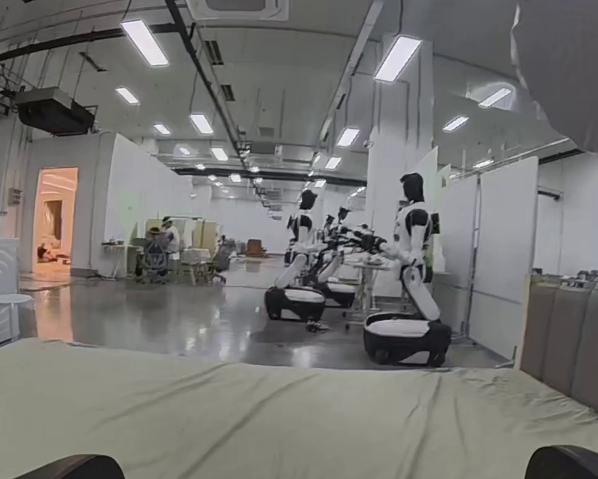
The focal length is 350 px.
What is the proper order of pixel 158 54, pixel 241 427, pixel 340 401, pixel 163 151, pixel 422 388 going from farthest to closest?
pixel 163 151 > pixel 158 54 > pixel 422 388 > pixel 340 401 > pixel 241 427

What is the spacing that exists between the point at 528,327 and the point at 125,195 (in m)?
8.098

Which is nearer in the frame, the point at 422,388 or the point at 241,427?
the point at 241,427

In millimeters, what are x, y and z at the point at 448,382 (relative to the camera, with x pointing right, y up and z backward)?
(497, -464, -1029)

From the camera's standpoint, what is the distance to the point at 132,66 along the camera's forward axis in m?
7.550

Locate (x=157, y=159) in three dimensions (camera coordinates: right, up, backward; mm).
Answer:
(-3553, 2069, -8416)

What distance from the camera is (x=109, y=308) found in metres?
4.425

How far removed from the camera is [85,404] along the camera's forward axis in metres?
0.688

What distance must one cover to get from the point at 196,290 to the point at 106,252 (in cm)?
238.3

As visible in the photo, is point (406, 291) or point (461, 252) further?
point (461, 252)

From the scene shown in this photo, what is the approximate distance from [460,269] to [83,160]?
7.572 meters

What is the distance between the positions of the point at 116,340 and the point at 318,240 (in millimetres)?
2516

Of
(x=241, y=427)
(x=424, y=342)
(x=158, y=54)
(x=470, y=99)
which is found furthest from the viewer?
(x=470, y=99)

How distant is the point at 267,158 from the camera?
361.68 inches

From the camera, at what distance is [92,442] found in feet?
1.751

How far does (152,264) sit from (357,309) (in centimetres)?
422.4

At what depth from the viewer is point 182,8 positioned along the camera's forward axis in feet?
13.753

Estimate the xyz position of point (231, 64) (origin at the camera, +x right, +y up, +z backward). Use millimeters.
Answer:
(-1585, 4083, -7564)

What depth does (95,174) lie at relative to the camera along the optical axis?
22.402 ft

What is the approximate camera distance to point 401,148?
6.471 metres

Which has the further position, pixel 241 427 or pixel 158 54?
pixel 158 54

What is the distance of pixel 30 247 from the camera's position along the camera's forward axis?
657.9 cm

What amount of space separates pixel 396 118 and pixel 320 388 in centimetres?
646.1
